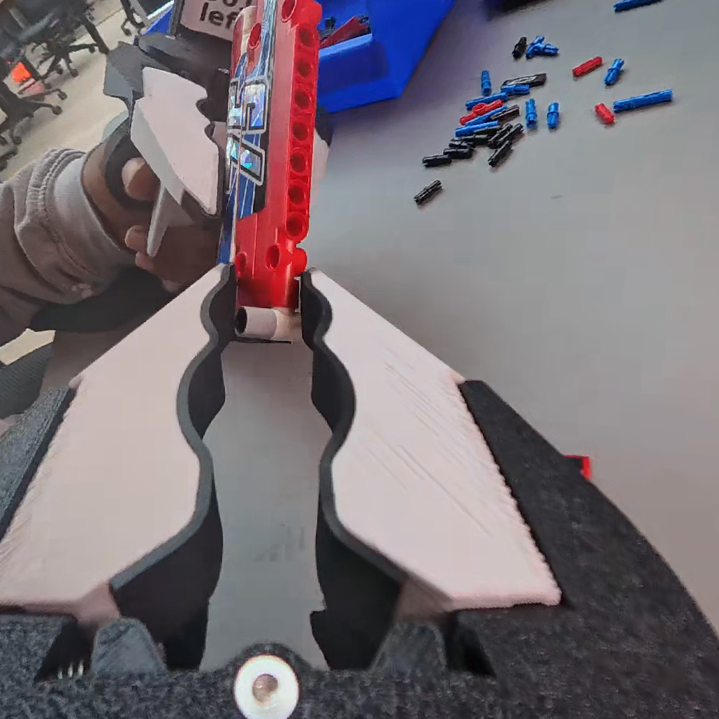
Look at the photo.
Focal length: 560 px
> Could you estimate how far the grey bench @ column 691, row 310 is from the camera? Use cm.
around 21.3cm
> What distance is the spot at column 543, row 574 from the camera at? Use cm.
around 7.1cm
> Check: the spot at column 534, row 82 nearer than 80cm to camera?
yes
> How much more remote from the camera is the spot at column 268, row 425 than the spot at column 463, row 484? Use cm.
around 17.1cm
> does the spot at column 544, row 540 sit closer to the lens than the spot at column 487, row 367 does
yes
